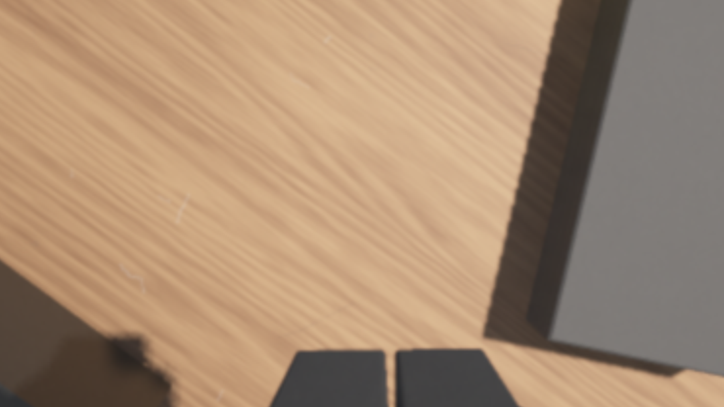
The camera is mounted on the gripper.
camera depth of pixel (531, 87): 21.3 cm.
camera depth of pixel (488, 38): 21.2 cm.
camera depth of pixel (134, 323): 21.4 cm.
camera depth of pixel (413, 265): 21.5 cm.
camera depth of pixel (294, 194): 21.3 cm.
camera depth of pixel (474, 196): 21.4 cm.
